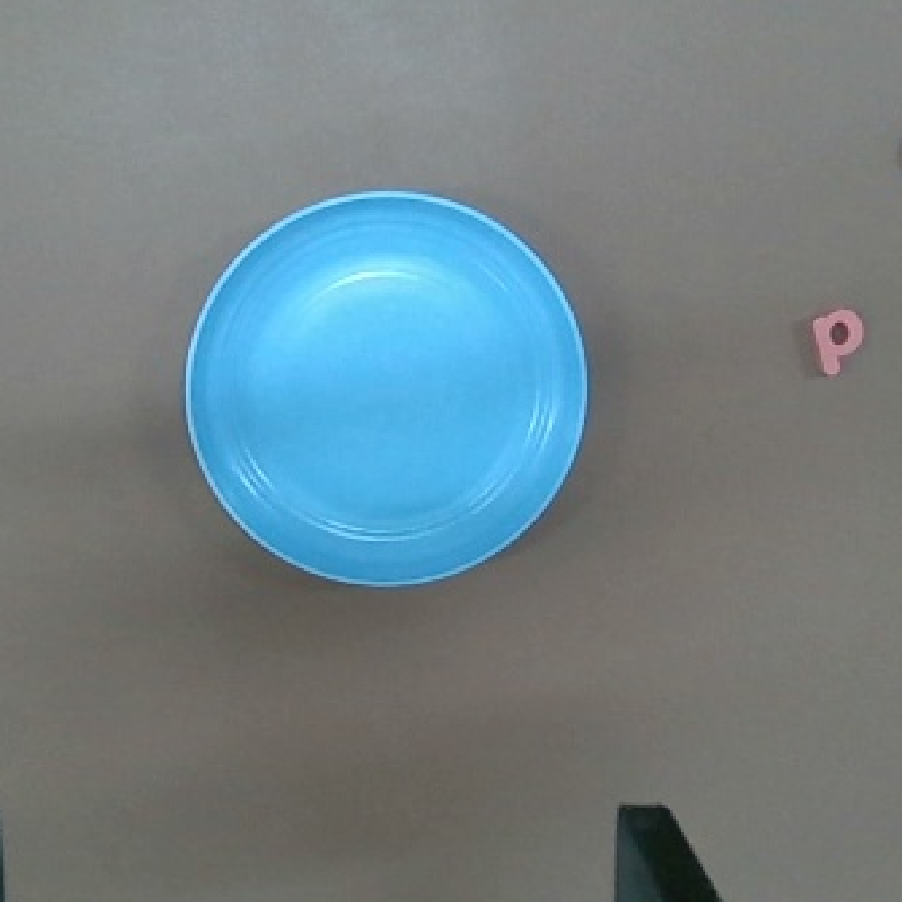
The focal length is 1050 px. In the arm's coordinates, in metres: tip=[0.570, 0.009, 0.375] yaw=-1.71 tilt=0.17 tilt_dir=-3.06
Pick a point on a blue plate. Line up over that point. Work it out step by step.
Blue plate: at (383, 389)
Where the gripper would land: (327, 372)
Offset right in the picture ~ 0.029 m
Offset up in the picture ~ -0.009 m
Picture right, in the arm's axes = (cos(yaw), sin(yaw)) = (cos(-1.71), sin(-1.71)) = (-0.139, -0.990)
Picture up, in the arm's axes = (-sin(yaw), cos(yaw)) = (0.990, -0.139)
Move = offset right * picture right + offset up * picture up = 0.029 * (-0.139, -0.990) + (-0.009) * (0.990, -0.139) = (-0.013, -0.027) m
Target = tip + move = (0.570, 0.009) + (-0.013, -0.027) = (0.557, -0.018) m
Distance to move = sqrt((-0.013)**2 + (-0.027)**2) = 0.030 m
Lined up before moving (within 0.02 m)? 0.030 >= 0.02, so no
